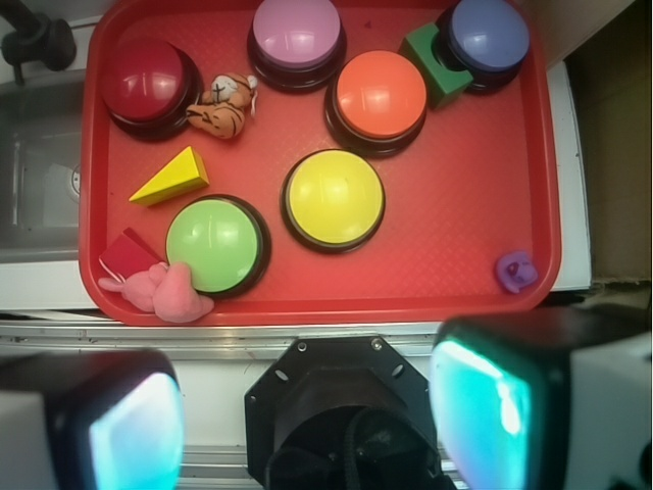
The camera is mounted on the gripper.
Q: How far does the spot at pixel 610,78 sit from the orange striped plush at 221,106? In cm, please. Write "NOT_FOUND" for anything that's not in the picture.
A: about 33.4 cm
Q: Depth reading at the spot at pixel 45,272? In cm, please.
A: about 28.2 cm
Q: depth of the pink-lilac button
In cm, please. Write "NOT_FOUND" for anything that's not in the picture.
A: about 25.8 cm
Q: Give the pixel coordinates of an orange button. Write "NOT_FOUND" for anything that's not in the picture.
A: 379,95
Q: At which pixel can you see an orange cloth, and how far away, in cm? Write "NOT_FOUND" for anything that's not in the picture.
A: NOT_FOUND
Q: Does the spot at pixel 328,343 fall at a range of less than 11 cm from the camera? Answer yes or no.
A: no
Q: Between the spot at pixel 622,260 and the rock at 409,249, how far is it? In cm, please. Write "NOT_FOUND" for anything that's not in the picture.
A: NOT_FOUND
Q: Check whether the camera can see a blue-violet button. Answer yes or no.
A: yes
